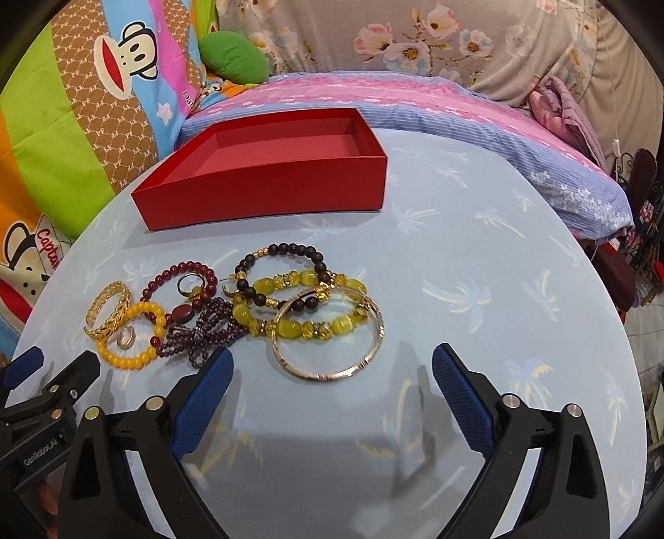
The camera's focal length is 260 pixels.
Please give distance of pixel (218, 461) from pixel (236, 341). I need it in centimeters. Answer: 7.3 cm
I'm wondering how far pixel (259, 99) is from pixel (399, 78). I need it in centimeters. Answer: 68.4 cm
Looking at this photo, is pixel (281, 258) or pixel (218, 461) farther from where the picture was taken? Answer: pixel (281, 258)
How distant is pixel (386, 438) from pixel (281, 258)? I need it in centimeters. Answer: 13.9 cm
